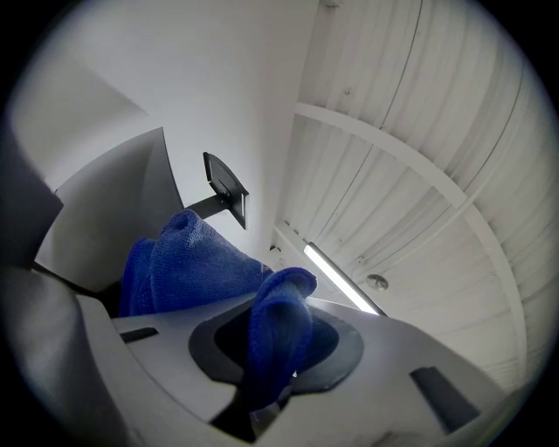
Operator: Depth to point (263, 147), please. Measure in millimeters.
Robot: Relative to the camera, point (263, 147) sits at a depth of 1073 mm.
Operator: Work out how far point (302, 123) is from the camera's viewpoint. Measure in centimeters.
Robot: Point (302, 123) is at a depth of 111.7 cm.
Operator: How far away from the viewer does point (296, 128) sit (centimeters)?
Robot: The distance between the lens and point (296, 128) is 112.4 cm.
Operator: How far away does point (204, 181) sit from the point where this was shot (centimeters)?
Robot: Point (204, 181) appears at a camera distance of 93.6 cm.
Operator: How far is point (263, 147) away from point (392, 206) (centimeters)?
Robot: The distance of point (263, 147) from point (392, 206) is about 121.5 cm.
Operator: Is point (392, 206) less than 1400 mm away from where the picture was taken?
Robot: Yes
